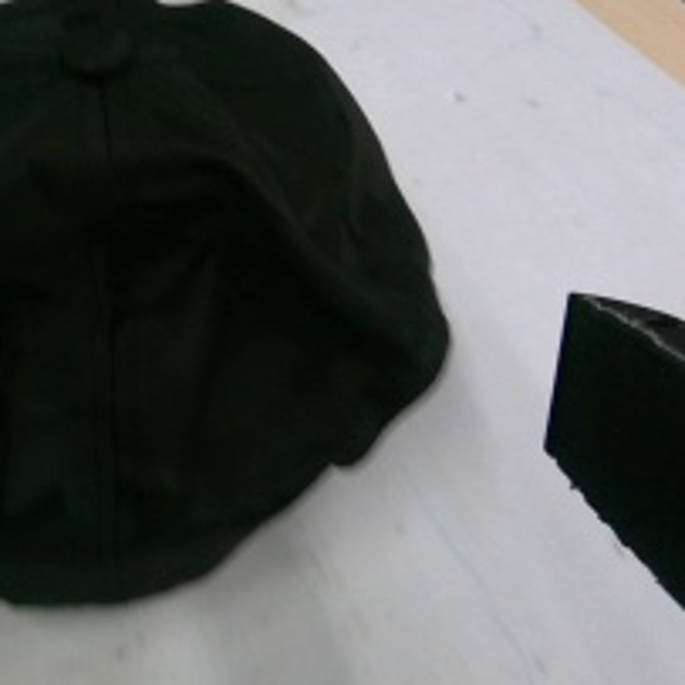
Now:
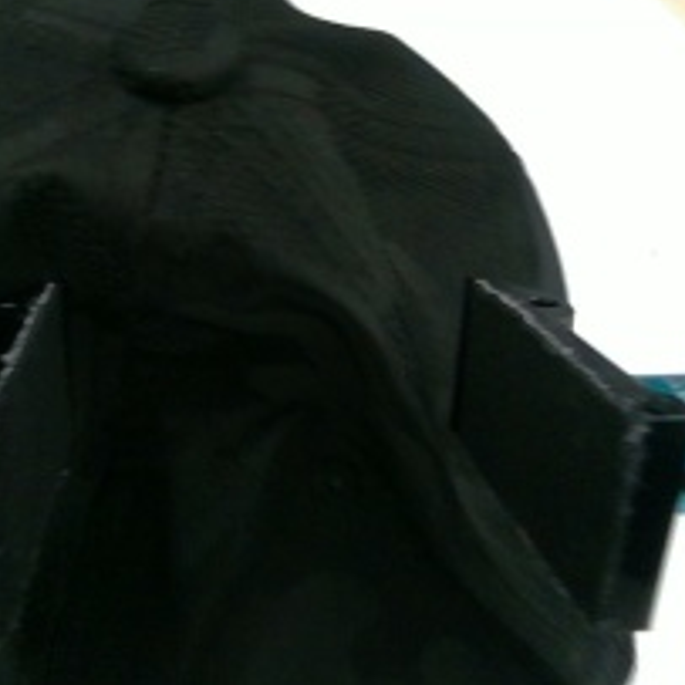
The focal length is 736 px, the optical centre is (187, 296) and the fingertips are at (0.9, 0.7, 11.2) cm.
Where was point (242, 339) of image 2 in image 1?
[183, 211]
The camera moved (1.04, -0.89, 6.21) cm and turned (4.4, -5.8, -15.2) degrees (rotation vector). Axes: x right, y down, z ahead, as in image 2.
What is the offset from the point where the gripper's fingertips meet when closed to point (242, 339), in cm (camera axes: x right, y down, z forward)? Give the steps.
Same point in image 1: (183, 211)
Lens distortion: small
Without the rotation = (183, 211) rotated by (-4.4, 5.8, 15.2) degrees = (272, 279)
Parallax in y = 279 − 339 = -60 px
Pixels from centre = 279 − 296 = -17 px
Depth = (focal length × move down − pixels from centre × move ahead) ÷ parallax = (736 × (-0.89) − (-17) × 6.21) ÷ (-60) = (-655.04 − (-105.57)) ÷ (-60) = -549.47 ÷ (-60) = 9.2 cm
Right of the camera = (x − centre x) × depth ÷ focal length = (242 − 187) × 9.2 ÷ 736 = 0.7 cm
Down from the camera = (y − centre y) × depth ÷ focal length = (339 − 296) × 9.2 ÷ 736 = 0.5 cm
From the fingertips = (right, down, depth) − fingertips = (0.7, 0.5, 9.2) − (0.9, 0.7, 11.2) = (-0.2, -0.2, -2.0) cm
Between the fingers? yes
